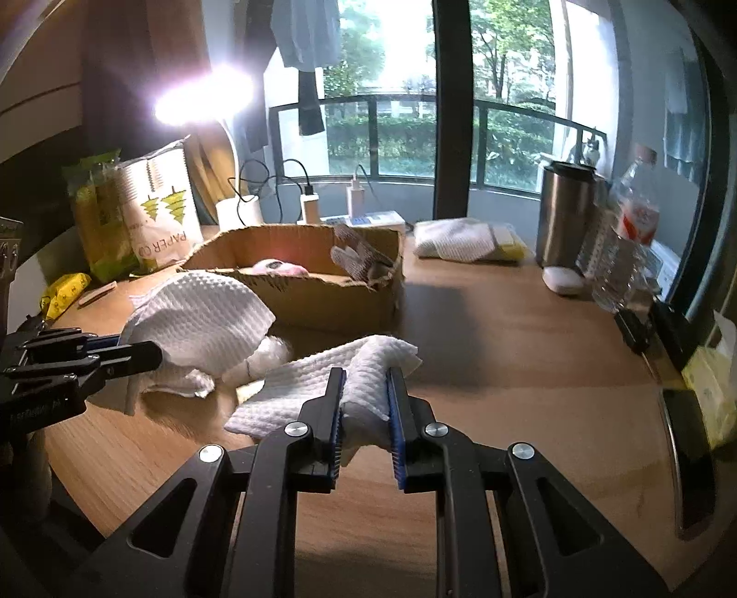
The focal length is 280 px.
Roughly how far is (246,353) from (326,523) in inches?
4.87

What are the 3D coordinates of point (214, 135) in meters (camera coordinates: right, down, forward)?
(-0.305, -0.334, 0.445)

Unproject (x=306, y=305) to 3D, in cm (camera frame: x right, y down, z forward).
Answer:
(-5.7, 0.4, 27.0)

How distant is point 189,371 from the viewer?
15.6 centimetres

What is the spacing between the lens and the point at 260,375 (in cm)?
21.8

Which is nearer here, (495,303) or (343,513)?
(343,513)

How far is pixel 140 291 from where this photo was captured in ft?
1.231

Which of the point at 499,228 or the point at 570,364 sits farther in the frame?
the point at 499,228

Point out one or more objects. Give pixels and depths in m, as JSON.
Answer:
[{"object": "white bar", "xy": [561, 280], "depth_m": 0.315}, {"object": "steel tumbler", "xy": [566, 216], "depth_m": 0.320}]

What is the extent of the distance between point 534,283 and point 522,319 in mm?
94

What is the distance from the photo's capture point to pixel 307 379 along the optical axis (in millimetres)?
141

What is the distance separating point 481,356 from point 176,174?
538 mm

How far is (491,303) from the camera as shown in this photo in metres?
0.320

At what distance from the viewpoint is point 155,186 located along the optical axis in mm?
370

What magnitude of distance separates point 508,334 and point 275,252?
32.3 cm

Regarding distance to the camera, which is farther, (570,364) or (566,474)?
(570,364)

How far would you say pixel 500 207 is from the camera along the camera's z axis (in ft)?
5.348

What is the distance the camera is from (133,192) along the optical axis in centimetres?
34.2
